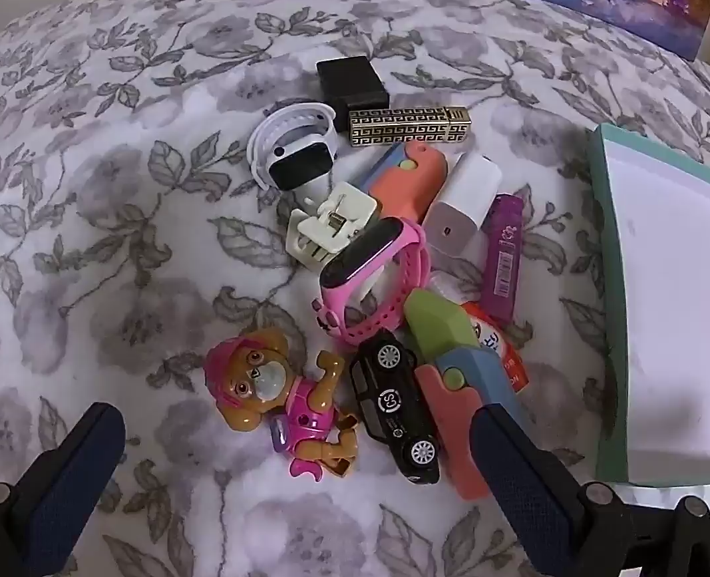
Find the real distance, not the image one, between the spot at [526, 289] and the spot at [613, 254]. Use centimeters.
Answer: 5.8
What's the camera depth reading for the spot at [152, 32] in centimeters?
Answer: 31.8
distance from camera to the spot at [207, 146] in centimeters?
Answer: 25.1
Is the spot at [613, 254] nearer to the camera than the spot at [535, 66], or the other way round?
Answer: spot at [613, 254]
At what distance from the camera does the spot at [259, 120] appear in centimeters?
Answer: 26.0
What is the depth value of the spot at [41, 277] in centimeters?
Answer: 21.2
